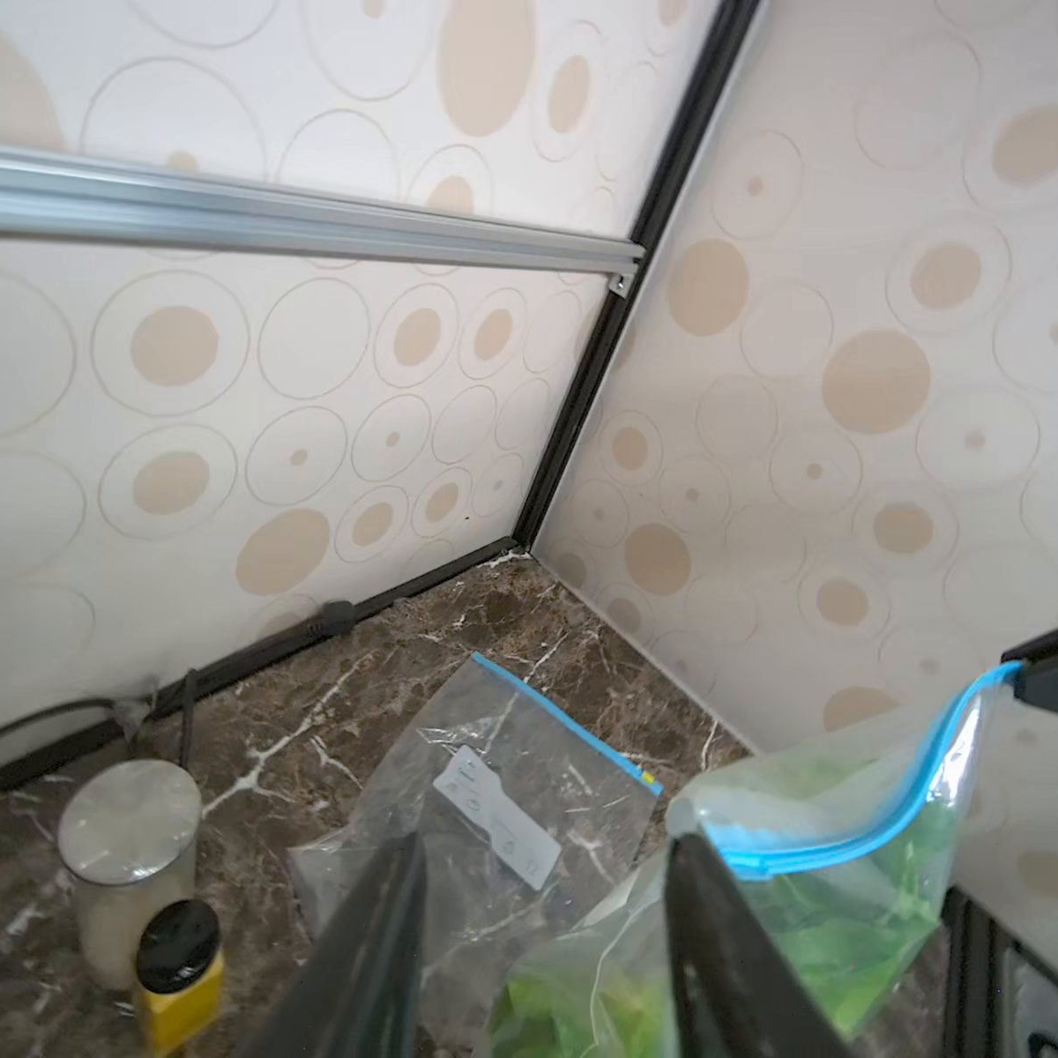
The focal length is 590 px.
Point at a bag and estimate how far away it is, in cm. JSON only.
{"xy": [526, 806], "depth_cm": 61.2}
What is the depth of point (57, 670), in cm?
49.4
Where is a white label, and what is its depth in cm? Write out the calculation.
Location: (468, 784)
Endpoints: (449, 763), (549, 873)
Size in the image = √((549 - 449)² + (873 - 763)²) = 149 px
Actual size ≈ 13.6 cm
Depth = focal length · actual size / size in the image = 590 · 13.6 / 149 = 53.9 cm
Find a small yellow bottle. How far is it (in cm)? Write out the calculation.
Location: (180, 957)
Endpoints: (137, 978), (222, 978)
Size in the image = 222 - 137 = 85 px
Actual size ≈ 4.7 cm
Depth = focal length · actual size / size in the image = 590 · 4.7 / 85 = 32.6 cm
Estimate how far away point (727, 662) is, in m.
0.85
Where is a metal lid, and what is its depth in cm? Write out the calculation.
Location: (132, 813)
Endpoints: (99, 774), (159, 871)
Size in the image = √((159 - 99)² + (871 - 774)²) = 114 px
Actual size ≈ 6.8 cm
Depth = focal length · actual size / size in the image = 590 · 6.8 / 114 = 35.2 cm
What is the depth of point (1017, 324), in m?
0.57
